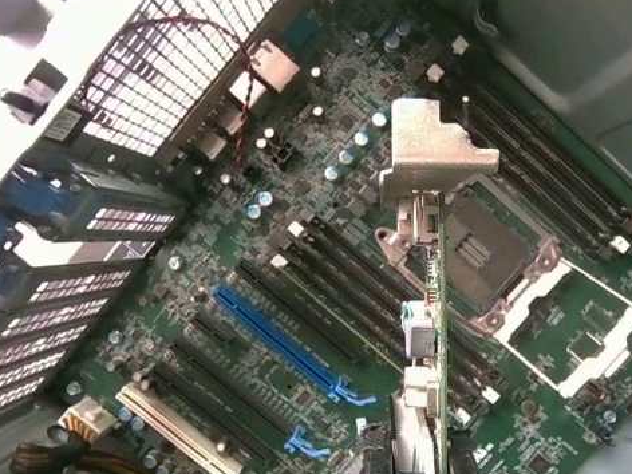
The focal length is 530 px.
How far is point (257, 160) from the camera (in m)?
0.306
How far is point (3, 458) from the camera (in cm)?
26.4
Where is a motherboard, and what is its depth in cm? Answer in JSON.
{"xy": [247, 358], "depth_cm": 31.9}
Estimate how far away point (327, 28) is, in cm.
30.0
